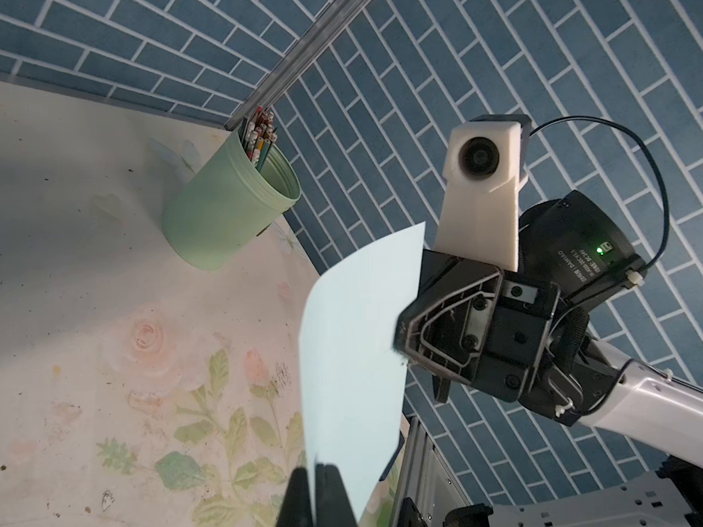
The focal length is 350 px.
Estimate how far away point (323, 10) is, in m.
0.633
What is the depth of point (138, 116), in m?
0.516
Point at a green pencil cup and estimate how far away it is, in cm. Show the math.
Position in the image: (231, 200)
Edges: (177, 253), (280, 151)
Apparent size = sqrt((280 - 177)**2 + (253 - 151)**2) = 145 px
Actual size ~ 18.4 cm
Depth = focal length * actual size / apparent size = 350 * 18.4 / 145 = 44.4 cm
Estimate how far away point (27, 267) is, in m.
0.307
